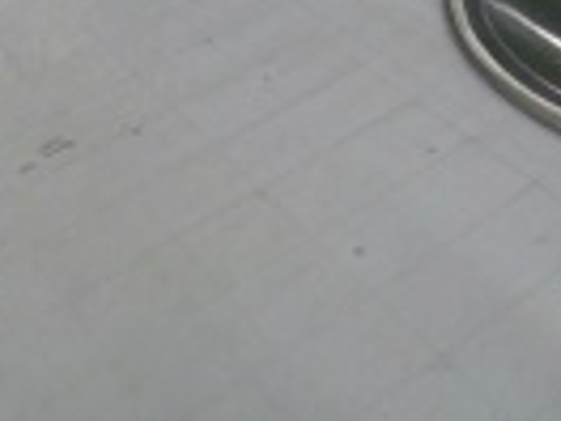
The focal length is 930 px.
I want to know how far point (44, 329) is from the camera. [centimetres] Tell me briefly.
The z-distance from the camera to point (44, 329) is 19.3cm.
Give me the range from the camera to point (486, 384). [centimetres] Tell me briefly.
From the lens, point (486, 384) is about 17.8cm away.
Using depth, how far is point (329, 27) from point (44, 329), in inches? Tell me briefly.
From point (329, 27) to point (44, 329) it is 4.7in.
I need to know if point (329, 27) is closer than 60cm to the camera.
yes
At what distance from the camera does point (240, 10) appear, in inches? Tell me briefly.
The camera sees point (240, 10) at a depth of 10.6in.
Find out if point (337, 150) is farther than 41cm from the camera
no
